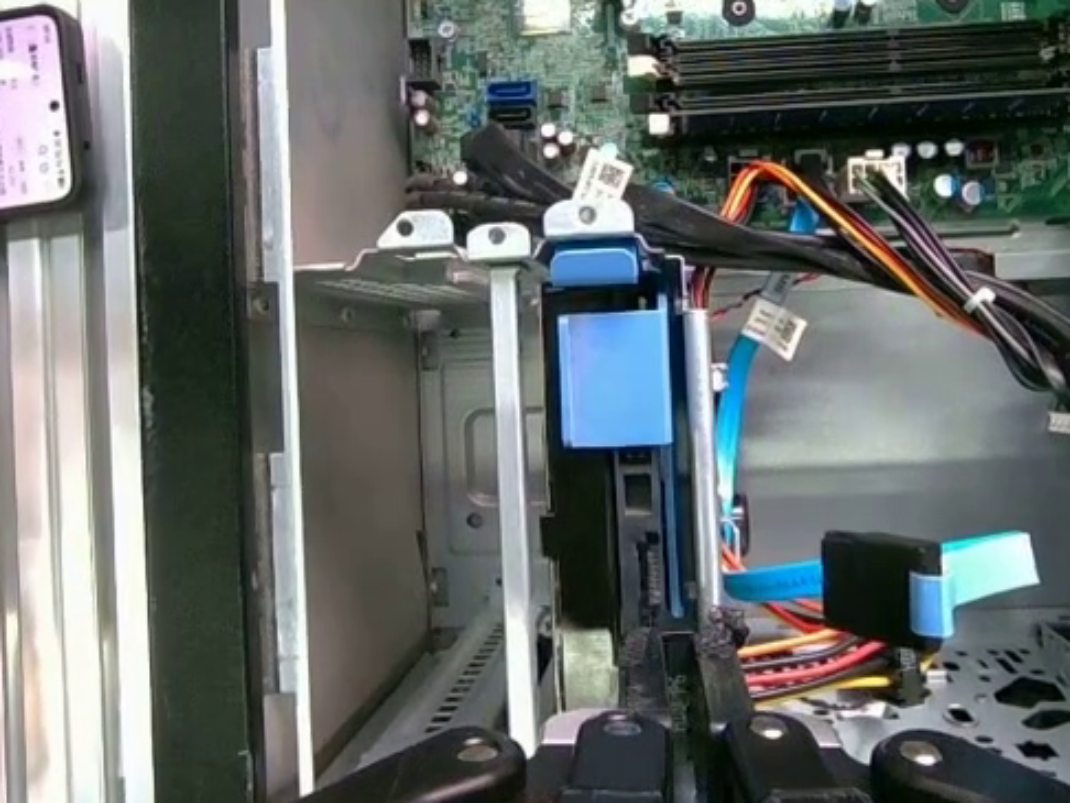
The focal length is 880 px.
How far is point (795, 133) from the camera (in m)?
0.30
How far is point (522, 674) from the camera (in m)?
0.17
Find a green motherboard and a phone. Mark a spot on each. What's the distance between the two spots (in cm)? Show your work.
Green motherboard: pixel (505, 1), depth ≈ 31.5 cm
Phone: pixel (5, 111), depth ≈ 33.4 cm
Offset across the image ≈ 19.9 cm
Depth offset = 33.4 - 31.5 = 1.9 cm
Total distance = √(offset across the image² + depth offset²) = √(19.9² + 1.9²) = 20.0 cm
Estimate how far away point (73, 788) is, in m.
0.34
